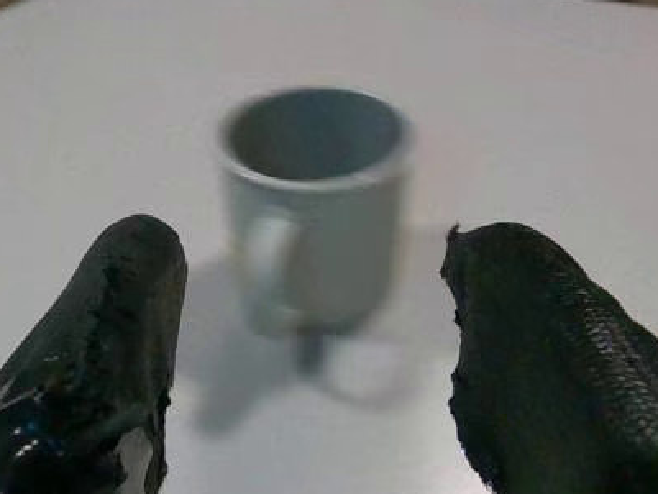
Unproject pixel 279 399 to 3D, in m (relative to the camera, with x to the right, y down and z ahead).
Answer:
(-0.017, 0.051, 0.229)

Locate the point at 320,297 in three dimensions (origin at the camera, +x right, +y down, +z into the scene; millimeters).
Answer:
(-4, 18, 246)

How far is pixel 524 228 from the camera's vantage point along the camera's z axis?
0.090m

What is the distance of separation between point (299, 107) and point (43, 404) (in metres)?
0.213

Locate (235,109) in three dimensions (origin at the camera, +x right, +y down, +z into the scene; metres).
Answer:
(-0.035, -0.051, 0.244)

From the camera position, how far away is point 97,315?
6.9cm

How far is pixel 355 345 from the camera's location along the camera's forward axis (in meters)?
0.244

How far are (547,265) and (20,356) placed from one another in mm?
58

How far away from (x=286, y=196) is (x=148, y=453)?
147 mm

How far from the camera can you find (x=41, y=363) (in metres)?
0.063

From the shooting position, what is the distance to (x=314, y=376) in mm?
235

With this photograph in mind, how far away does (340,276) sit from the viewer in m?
0.242

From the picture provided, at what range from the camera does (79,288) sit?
74mm

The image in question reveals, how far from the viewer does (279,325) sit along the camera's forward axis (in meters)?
0.248

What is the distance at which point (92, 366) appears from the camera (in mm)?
65
